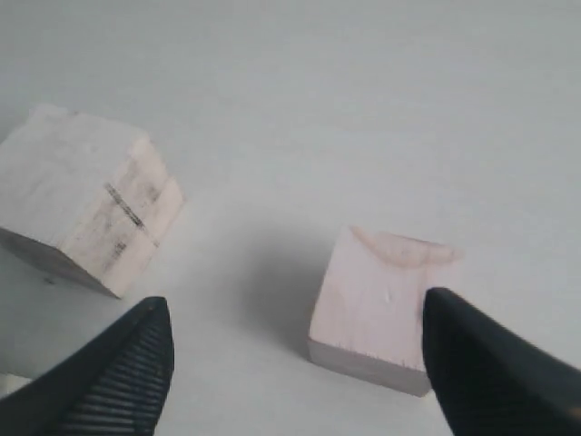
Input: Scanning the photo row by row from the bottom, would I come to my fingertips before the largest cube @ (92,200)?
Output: yes
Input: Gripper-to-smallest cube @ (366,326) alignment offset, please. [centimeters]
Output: right 3.3 cm, then down 4.8 cm
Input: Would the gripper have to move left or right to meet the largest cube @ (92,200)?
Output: left
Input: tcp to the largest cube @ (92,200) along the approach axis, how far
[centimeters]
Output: 11.8 cm
